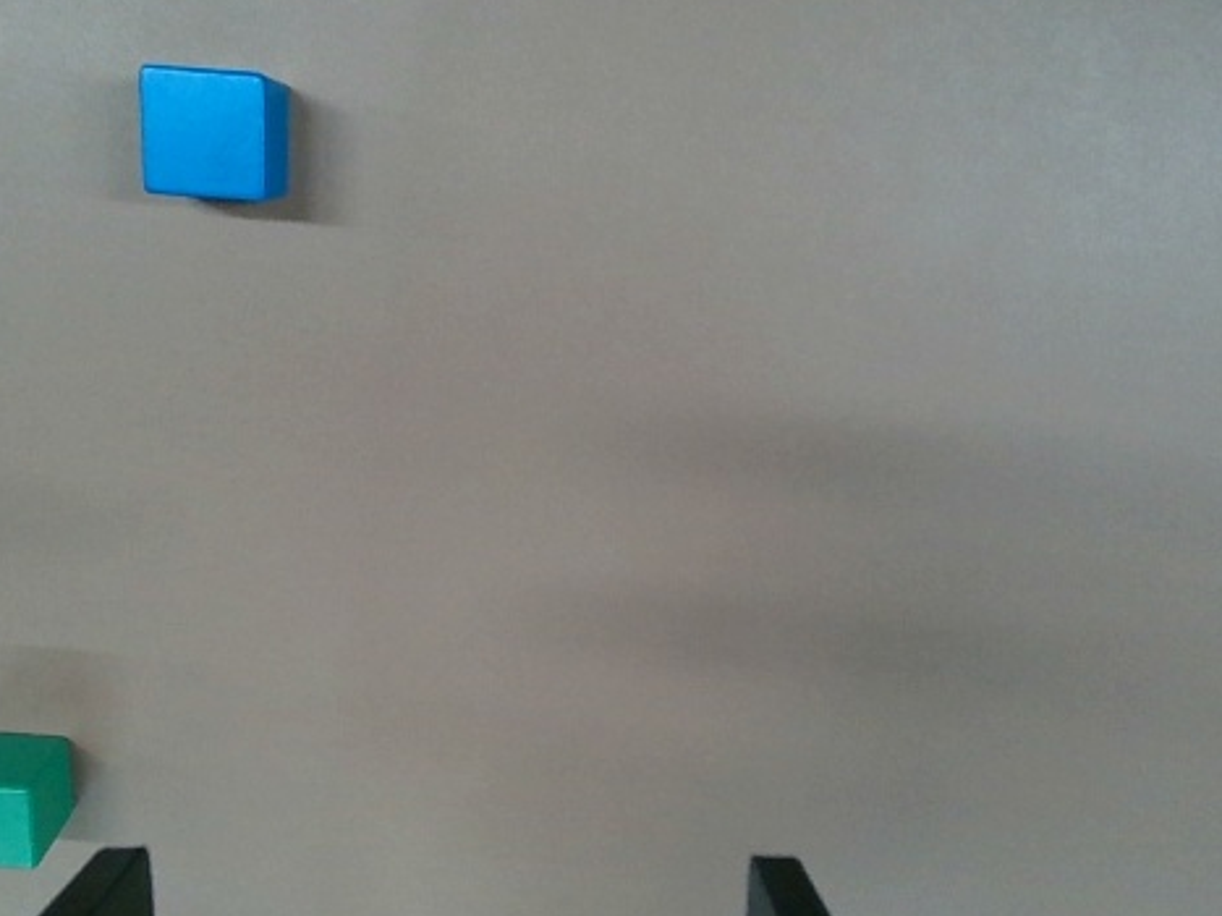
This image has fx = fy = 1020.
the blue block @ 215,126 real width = 0.059 m
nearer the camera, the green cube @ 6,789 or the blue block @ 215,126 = the blue block
